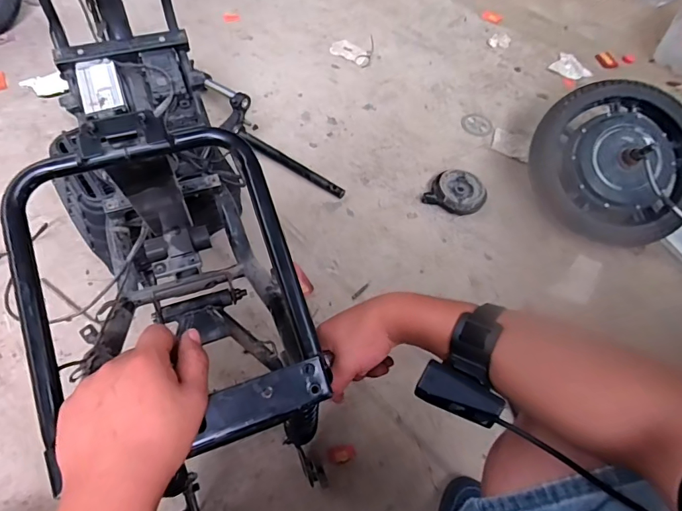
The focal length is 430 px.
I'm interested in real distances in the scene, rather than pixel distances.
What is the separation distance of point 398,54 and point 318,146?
20.27 inches

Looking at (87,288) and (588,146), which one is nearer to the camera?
(87,288)

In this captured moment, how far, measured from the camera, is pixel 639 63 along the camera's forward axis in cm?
169.2

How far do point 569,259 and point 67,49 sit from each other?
45.55 inches

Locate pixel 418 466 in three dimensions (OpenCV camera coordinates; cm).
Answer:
(13.5, 37.6, 77.4)

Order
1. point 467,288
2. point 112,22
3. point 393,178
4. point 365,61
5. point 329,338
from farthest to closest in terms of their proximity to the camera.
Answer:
point 365,61
point 393,178
point 467,288
point 112,22
point 329,338

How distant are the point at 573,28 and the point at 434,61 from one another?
75.6 cm

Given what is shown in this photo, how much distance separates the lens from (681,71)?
5.642 feet

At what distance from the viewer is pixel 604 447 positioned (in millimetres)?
336

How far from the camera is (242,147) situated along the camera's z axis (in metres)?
0.397

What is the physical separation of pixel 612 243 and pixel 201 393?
111.5 centimetres

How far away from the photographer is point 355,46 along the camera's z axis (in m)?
1.452

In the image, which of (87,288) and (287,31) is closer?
(87,288)

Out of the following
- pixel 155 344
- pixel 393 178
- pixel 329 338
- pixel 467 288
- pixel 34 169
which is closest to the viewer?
pixel 155 344

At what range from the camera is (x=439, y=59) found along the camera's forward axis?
57.19 inches

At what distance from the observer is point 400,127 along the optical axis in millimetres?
1274

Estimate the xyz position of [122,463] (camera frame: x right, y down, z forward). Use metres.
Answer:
(-0.134, 0.126, 0.254)

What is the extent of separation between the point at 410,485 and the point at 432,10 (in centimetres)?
155.2

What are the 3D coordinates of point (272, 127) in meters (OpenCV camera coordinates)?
(-0.194, -0.356, 1.195)

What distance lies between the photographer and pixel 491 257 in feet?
3.497

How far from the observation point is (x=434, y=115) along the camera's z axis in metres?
1.323

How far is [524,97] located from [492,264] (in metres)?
0.698

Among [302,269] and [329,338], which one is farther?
[302,269]
